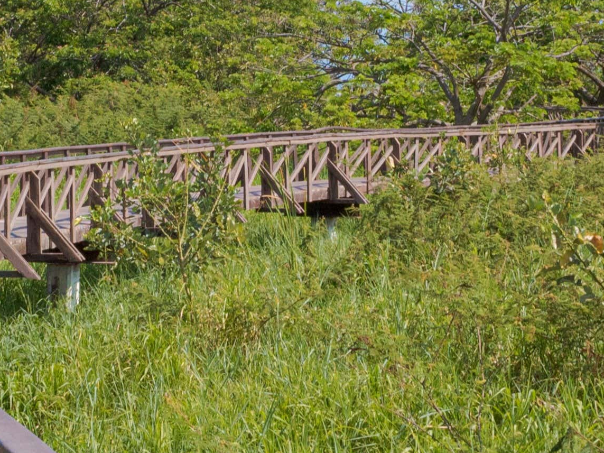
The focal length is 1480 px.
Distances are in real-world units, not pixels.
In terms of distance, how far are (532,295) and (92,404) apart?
271cm

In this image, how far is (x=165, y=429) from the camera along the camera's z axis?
7.71 meters

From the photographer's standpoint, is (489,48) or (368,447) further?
(489,48)

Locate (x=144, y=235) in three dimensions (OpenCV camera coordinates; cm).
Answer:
(-144, 8, 1369)

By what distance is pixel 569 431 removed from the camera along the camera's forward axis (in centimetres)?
695

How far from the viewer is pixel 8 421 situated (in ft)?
9.34

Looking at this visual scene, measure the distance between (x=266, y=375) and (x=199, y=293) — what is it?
88.1 inches

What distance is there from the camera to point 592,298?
7.55 metres

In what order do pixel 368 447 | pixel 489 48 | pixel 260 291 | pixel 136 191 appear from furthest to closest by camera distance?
1. pixel 489 48
2. pixel 136 191
3. pixel 260 291
4. pixel 368 447

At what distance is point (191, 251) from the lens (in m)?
13.2

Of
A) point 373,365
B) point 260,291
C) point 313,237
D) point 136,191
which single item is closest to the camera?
point 373,365

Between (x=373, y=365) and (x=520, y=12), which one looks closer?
(x=373, y=365)

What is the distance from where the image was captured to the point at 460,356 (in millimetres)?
8792

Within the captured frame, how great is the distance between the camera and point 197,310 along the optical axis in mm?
10330

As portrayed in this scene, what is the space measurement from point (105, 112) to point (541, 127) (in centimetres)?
852

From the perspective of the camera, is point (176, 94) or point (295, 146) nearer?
point (295, 146)

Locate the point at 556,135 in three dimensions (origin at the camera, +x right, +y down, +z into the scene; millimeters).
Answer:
(4393, -1574, 25457)

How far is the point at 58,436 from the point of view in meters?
8.18

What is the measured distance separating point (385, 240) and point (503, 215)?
127 cm

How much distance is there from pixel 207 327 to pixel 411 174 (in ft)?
20.3

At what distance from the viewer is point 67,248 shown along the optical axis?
1323cm

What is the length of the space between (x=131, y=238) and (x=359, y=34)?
1646cm

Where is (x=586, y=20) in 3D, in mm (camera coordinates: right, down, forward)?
(5263, -3800, 27332)
